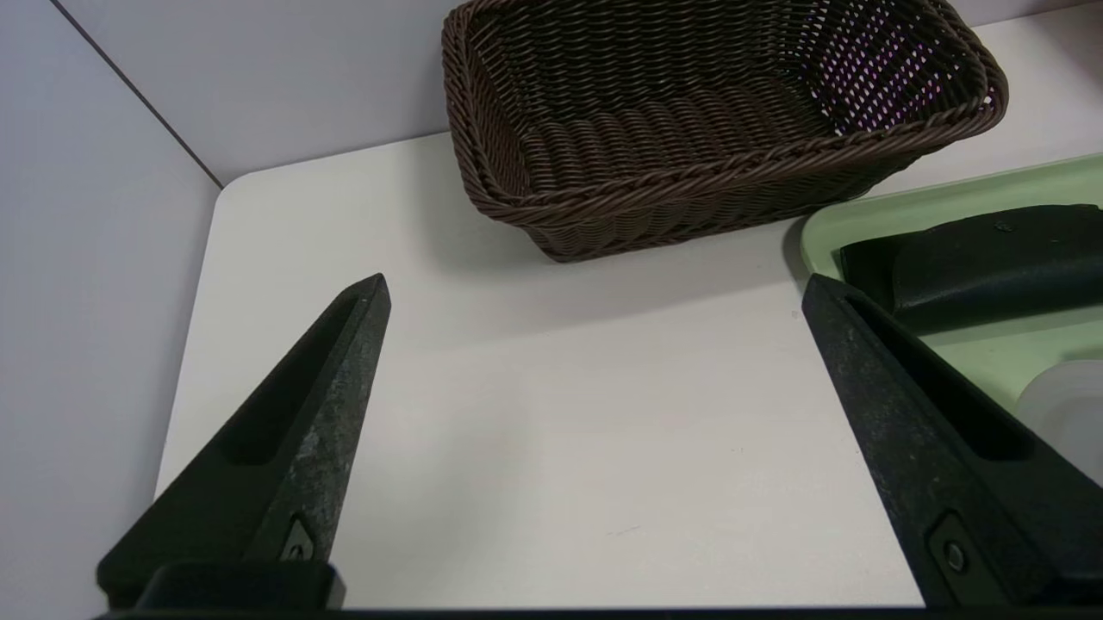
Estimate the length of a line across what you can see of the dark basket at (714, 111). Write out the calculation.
Physical size ≈ 28.6 cm
Edges: (451, 131), (985, 131)
Size in the image = 985 - 451 = 534 px
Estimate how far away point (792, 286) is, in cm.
35.7
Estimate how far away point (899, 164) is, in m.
0.321
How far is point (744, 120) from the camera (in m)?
0.420
